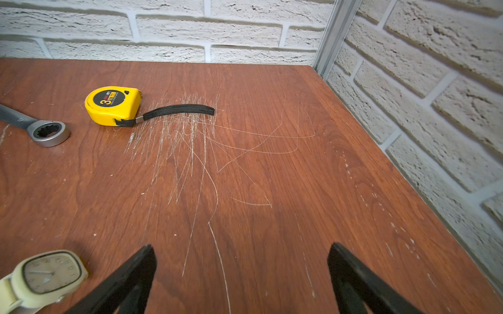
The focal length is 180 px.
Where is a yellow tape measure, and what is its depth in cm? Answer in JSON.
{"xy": [112, 102], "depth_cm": 21.3}
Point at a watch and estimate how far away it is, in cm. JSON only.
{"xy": [49, 275], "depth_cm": 11.3}
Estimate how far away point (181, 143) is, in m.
0.218
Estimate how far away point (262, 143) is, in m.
0.236
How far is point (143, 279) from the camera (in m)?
0.085
